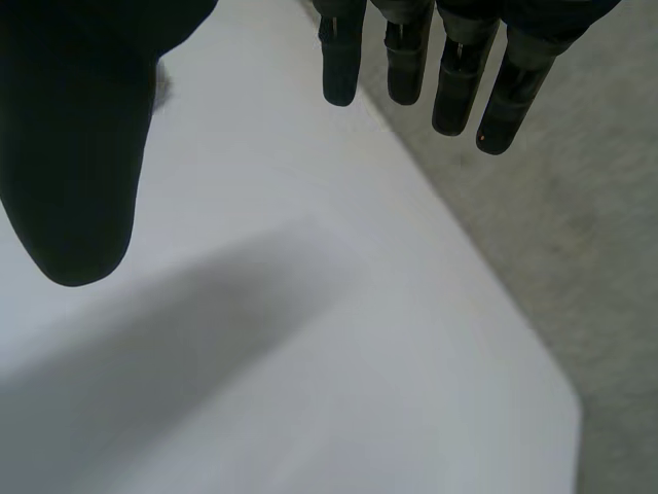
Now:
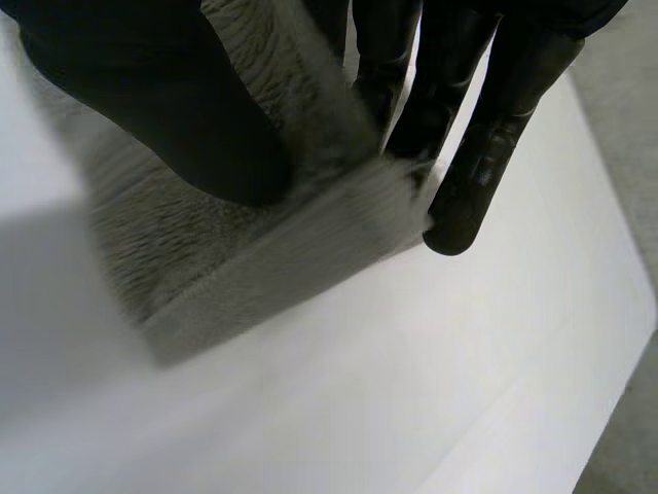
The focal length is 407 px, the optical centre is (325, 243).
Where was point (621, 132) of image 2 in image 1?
[498, 245]
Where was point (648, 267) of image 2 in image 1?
[556, 358]
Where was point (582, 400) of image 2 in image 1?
out of view
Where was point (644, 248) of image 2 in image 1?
[547, 342]
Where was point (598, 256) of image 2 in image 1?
[511, 369]
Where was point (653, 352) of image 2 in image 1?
[586, 437]
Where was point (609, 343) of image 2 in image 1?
[544, 458]
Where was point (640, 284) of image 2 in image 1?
[554, 378]
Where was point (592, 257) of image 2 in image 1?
[506, 373]
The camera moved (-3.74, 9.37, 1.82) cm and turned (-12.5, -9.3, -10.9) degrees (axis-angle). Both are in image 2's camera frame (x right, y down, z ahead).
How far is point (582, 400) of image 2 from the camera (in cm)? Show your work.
Match in image 1: out of view, so can't triangulate
Depth by eye ≈ 42.7 cm
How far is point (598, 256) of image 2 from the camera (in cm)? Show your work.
Match in image 1: (511, 369)
Lens distortion: small
With the camera's turn undone = (511, 369) rotated by (12.5, 9.3, 10.9) degrees = (564, 323)
Parallax in y = 323 - 256 = 67 px
Pixels from centre = 323 - 243 = 80 px
Depth = (focal length · move down - pixels from centre · move ahead) / parallax = (407 · 9.37 - 80 · 1.82) / 67 = (3813.59 - 145.6) / 67 = 3667.99 / 67 = 54.7 cm
